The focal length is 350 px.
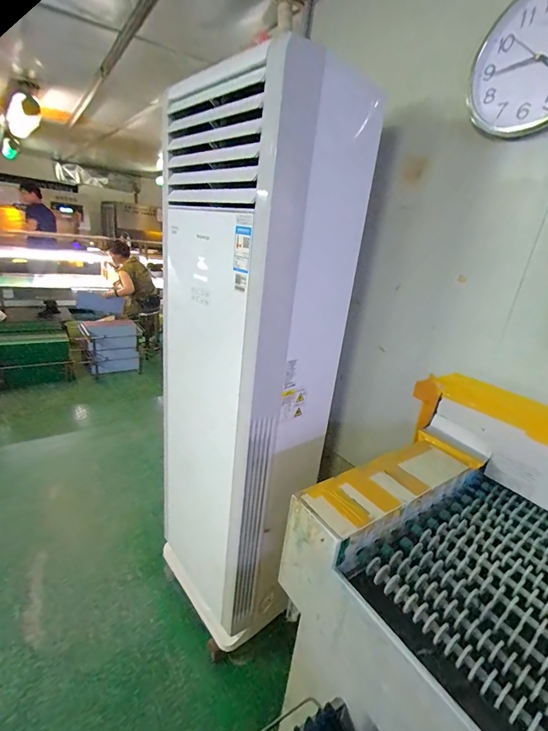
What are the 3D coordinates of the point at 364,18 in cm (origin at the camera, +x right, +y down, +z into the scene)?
(25.7, -98.3, 99.3)

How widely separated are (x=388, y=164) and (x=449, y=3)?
42.2 centimetres

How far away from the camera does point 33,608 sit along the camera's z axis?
1592 millimetres

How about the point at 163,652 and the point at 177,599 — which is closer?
the point at 163,652

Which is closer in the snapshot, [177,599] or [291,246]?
[291,246]

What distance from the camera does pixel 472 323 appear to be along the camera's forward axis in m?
1.040

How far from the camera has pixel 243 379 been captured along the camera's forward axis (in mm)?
1084

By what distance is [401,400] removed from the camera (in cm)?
124.6

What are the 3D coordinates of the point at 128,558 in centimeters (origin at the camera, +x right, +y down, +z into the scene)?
(-79.9, 106.2, 192.9)

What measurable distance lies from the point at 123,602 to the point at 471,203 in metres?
2.137

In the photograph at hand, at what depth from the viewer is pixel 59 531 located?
210.3 cm

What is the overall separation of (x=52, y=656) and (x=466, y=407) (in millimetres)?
1850

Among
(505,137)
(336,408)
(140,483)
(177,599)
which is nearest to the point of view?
(505,137)

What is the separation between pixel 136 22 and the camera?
1724mm

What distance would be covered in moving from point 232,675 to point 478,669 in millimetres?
1280

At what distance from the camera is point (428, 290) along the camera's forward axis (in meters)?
1.128

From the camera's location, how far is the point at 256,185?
874 millimetres

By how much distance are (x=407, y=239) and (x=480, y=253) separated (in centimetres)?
24.3

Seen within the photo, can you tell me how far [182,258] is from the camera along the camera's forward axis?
1.214m

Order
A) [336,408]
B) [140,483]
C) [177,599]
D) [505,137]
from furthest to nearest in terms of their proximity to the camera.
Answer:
1. [140,483]
2. [177,599]
3. [336,408]
4. [505,137]

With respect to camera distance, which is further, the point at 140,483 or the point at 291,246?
the point at 140,483

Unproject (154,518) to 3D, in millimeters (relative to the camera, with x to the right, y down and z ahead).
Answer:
(-772, 992, 2276)

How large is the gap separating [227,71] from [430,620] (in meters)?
1.310
